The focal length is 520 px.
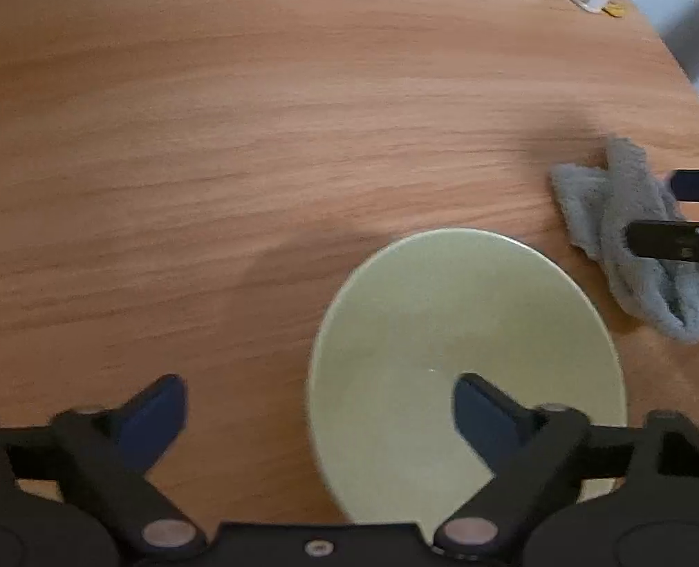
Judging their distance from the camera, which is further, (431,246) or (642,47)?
(642,47)

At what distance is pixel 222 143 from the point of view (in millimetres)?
234

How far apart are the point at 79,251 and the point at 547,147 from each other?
0.858 feet

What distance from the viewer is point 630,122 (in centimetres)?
32.3

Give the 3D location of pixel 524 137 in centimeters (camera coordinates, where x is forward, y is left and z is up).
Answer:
(28.8, -10.5, 8.5)

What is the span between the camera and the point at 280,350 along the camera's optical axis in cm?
21.1

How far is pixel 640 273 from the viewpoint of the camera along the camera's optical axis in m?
0.232

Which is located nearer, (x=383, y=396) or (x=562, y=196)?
(x=383, y=396)

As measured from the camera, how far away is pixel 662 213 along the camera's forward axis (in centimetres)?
23.4

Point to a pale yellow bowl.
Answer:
[467,349]

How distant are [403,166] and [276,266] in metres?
0.086

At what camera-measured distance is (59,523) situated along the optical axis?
2.16 inches

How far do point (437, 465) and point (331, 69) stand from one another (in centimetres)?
20.8

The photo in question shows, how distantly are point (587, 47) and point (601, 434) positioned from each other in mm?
359

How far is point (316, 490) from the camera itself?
0.642 ft

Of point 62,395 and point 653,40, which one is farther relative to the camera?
point 653,40

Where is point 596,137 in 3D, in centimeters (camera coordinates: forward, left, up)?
(30.7, -16.5, 9.3)

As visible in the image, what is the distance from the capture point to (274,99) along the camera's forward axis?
0.251 metres
